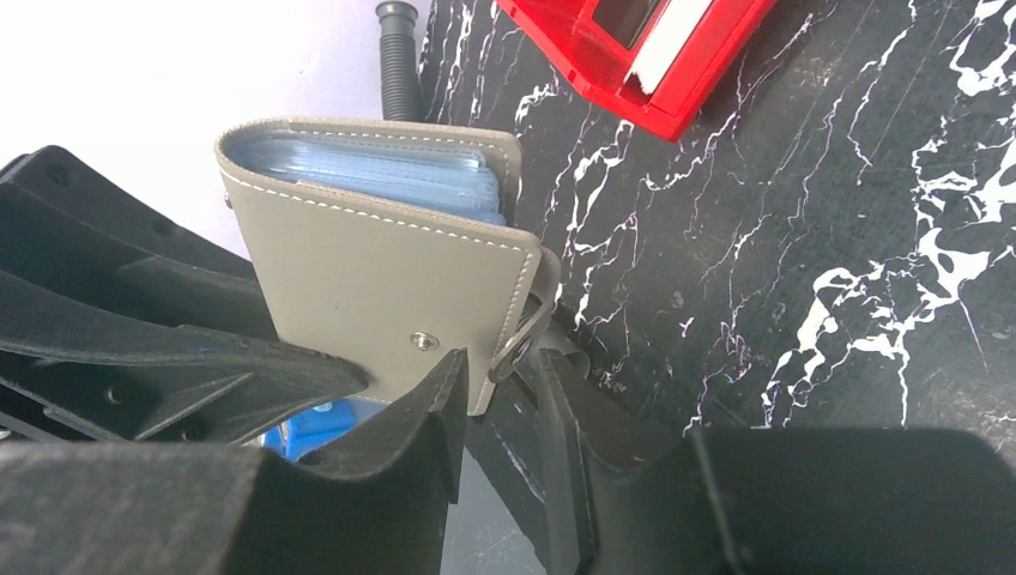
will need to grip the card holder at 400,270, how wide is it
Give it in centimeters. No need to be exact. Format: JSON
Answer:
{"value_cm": 8}
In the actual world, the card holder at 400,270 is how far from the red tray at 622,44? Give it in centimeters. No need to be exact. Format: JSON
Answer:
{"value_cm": 34}
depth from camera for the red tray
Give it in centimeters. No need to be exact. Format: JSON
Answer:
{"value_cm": 39}
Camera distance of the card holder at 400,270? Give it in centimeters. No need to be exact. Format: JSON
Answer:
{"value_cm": 13}
